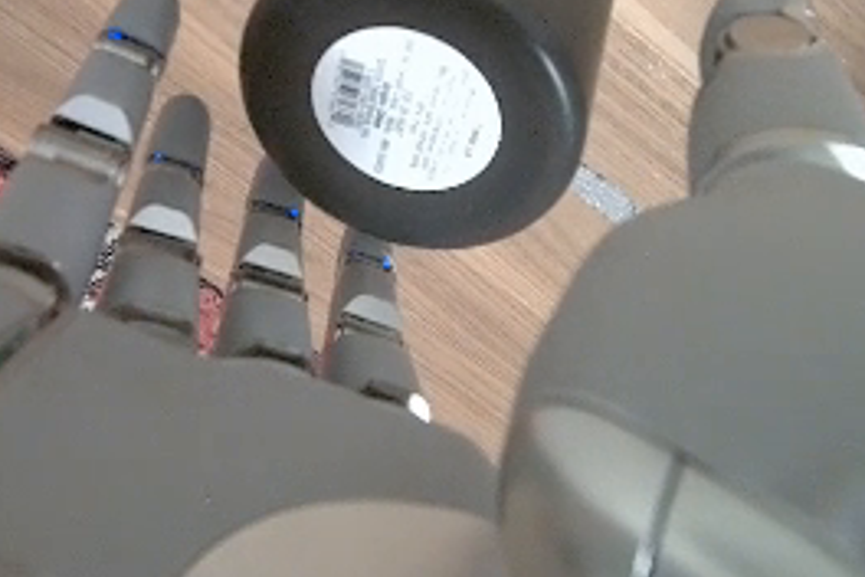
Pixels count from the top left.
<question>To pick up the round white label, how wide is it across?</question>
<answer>38 millimeters</answer>
